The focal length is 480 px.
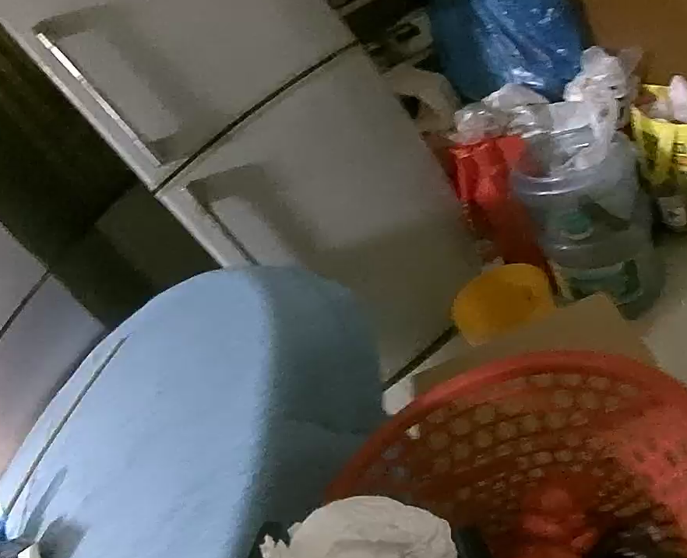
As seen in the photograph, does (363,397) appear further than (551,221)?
No

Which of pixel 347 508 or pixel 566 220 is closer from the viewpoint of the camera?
pixel 347 508

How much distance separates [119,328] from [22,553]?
47.9 cm

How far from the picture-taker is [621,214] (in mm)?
791

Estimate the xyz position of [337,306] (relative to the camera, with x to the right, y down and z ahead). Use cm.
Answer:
(-0.5, 2.3, 40.7)

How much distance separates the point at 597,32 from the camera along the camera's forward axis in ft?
3.15

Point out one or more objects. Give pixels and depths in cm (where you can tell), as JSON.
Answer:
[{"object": "red mesh basket", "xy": [573, 428]}, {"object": "yellow bowl", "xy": [499, 299], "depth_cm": 90.0}]

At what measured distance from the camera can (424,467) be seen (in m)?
0.28

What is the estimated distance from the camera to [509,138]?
98.1 centimetres

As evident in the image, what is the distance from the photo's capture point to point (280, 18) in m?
0.85

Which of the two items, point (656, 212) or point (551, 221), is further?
point (656, 212)

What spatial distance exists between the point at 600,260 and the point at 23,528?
3.364ft

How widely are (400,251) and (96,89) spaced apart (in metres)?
0.72

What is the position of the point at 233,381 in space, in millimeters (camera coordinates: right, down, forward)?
(-79, 71, 331)

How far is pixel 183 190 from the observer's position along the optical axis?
0.87 metres

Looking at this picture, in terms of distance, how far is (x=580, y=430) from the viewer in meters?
0.25

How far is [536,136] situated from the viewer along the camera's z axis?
0.97m

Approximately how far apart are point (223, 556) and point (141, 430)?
214 mm
